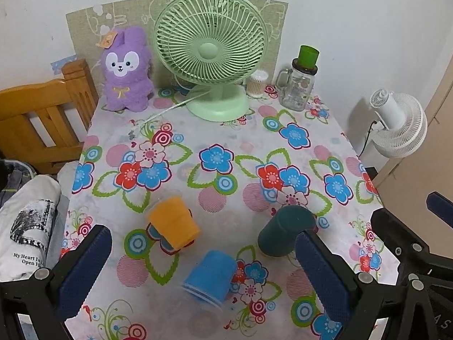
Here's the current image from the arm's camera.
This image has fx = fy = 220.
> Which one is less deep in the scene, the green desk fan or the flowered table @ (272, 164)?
The green desk fan
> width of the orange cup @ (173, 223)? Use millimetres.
60 millimetres
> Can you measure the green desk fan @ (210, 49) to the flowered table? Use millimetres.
273 millimetres
